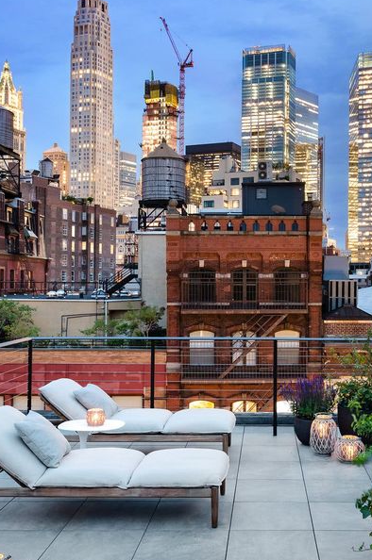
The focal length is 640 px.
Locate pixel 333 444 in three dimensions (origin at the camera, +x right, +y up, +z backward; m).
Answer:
(1.68, -1.85, -7.29)

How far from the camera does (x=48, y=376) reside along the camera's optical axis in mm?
29407

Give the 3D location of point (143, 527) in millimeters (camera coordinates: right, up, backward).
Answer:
(-330, -2025, -5522)

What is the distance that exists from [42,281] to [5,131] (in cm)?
1431

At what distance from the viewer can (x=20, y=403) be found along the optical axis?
28716mm

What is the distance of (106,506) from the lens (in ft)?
19.9

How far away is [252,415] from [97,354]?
2149 centimetres

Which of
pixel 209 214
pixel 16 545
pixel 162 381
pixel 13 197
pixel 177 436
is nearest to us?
pixel 16 545

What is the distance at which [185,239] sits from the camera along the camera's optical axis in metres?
35.0

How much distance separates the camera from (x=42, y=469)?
5.60 m

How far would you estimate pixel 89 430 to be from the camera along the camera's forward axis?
21.5ft

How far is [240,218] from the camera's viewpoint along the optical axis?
3483 centimetres

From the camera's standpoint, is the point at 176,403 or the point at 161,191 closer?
the point at 176,403

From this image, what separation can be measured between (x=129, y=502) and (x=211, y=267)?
29095 millimetres

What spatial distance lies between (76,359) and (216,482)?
2526cm

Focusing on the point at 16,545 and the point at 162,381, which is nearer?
the point at 16,545

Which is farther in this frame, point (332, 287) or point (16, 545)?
point (332, 287)

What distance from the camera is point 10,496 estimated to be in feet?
17.8

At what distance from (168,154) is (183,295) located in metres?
22.9

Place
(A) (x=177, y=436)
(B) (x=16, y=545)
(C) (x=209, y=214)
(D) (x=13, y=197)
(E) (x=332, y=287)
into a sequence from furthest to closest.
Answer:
(D) (x=13, y=197) > (E) (x=332, y=287) > (C) (x=209, y=214) > (A) (x=177, y=436) > (B) (x=16, y=545)

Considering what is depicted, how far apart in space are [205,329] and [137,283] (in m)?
12.6

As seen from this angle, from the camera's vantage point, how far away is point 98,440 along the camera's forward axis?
24.6ft

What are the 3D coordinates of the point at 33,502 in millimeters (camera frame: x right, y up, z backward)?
(-1397, -2047, -6315)
